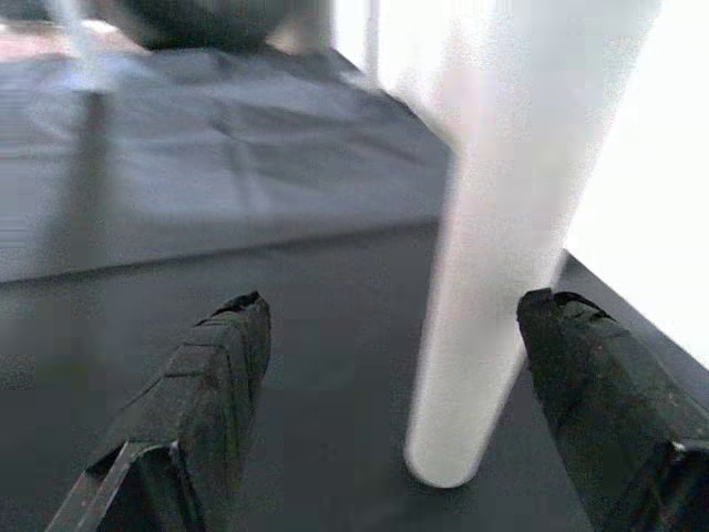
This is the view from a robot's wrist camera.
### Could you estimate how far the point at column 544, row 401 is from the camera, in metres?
0.084 m

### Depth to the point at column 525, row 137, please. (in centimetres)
9.9 cm

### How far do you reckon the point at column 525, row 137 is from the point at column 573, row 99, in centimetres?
1.2 cm

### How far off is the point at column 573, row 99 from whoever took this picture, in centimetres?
9.4 cm

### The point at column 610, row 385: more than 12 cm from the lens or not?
No

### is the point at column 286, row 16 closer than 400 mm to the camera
No

